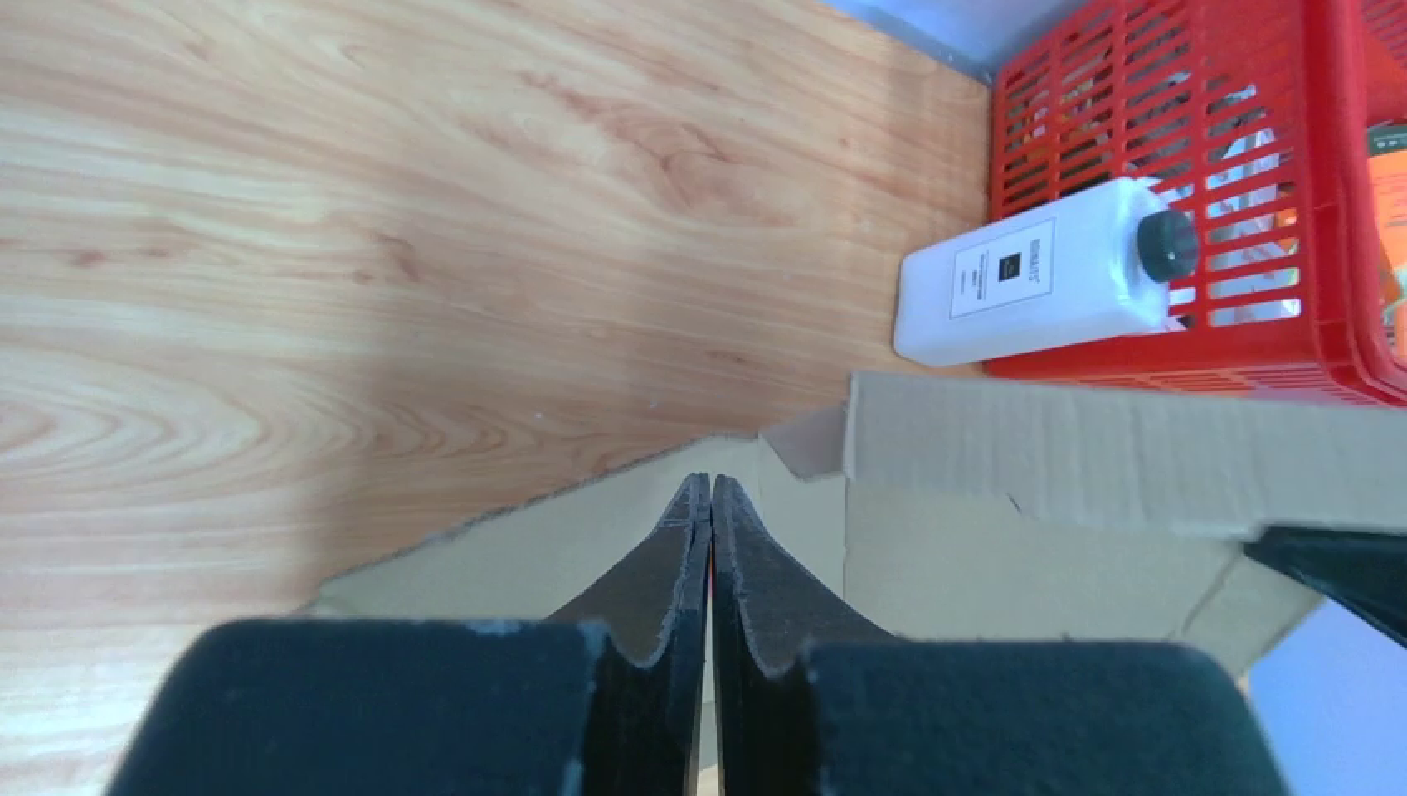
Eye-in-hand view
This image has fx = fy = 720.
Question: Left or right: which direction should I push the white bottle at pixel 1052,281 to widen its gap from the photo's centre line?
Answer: right

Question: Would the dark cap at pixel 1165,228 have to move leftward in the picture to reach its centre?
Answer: yes

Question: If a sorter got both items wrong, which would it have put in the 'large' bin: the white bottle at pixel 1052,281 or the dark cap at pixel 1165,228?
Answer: the dark cap

